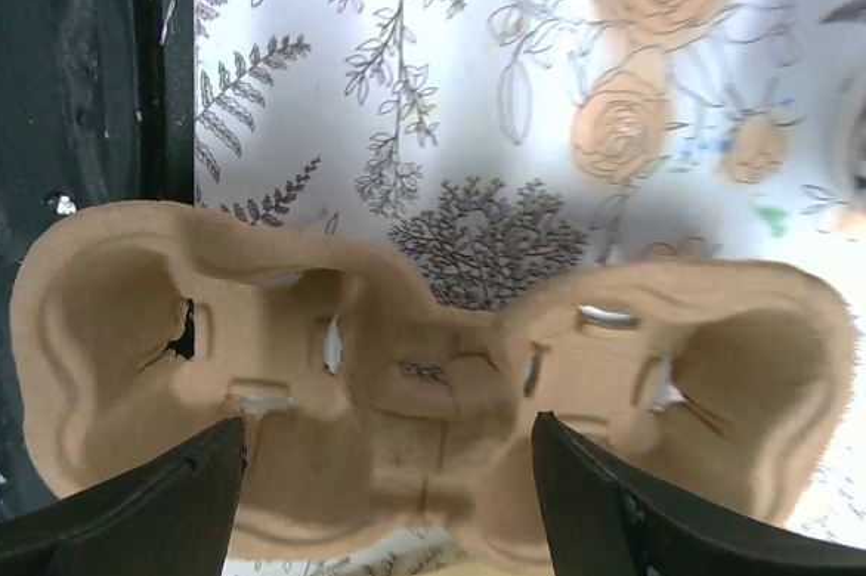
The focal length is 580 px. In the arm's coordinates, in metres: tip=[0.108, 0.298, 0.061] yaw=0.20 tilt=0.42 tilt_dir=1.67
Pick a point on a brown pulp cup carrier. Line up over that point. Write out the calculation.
Brown pulp cup carrier: at (387, 402)
Going straight down, the gripper lands at: (387, 422)
Gap right in the image ≈ -0.001 m
Gap up in the image ≈ 0.006 m
Image right, in the arm's axes = (cos(yaw), sin(yaw)) = (cos(0.20), sin(0.20)) = (0.980, 0.199)
Image up, in the arm's axes = (-sin(yaw), cos(yaw)) = (-0.199, 0.980)
Move = gap right · image right + gap up · image up = -0.001 · (0.980, 0.199) + 0.006 · (-0.199, 0.980) = (-0.002, 0.006) m
Target = tip + move = (0.108, 0.298) + (-0.002, 0.006) = (0.106, 0.304) m
Distance to move = √((-0.002)² + 0.006²) = 0.006 m
Lined up before moving (within 0.02 m)? 0.006 < 0.02, so yes
